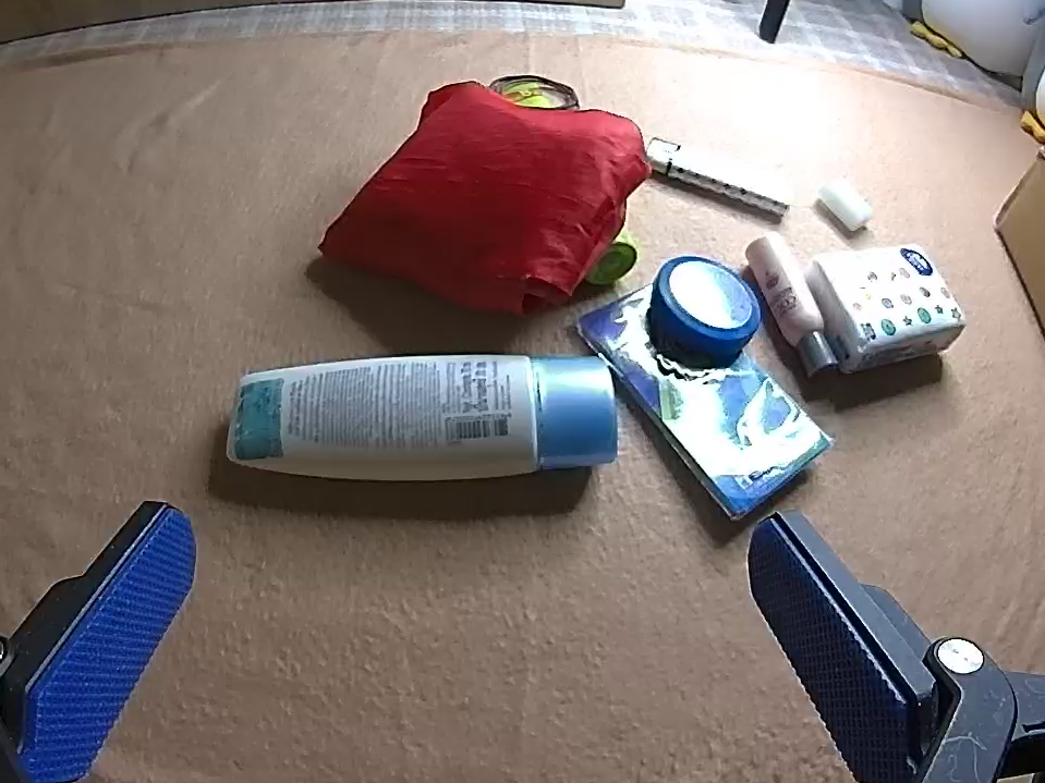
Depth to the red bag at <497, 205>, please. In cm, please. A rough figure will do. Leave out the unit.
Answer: 26
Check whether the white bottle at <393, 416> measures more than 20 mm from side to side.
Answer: yes
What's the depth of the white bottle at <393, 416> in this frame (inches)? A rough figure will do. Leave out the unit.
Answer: 9
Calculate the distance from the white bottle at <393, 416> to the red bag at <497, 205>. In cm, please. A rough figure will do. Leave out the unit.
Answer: 9
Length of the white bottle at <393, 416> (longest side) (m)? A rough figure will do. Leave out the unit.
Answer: 0.14
